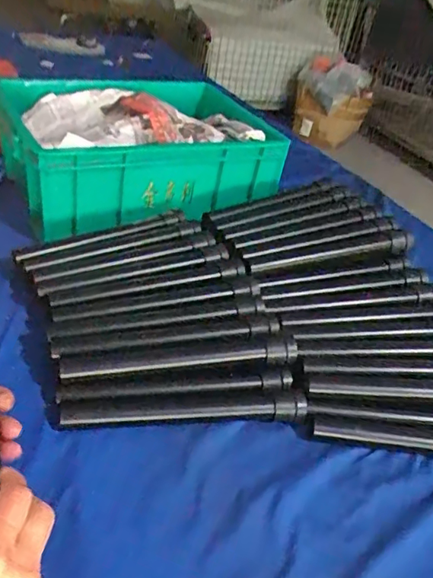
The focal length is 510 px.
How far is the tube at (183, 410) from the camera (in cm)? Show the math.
Edge pixels: (59, 413), (306, 405)
Actual span ≈ 24.8 cm
Span in pixels = √((306 − 59)² + (413 − 405)²) = 247 px
Depth = focal length × actual span / span in pixels = 510 × 24.8 / 247 = 51.2 cm
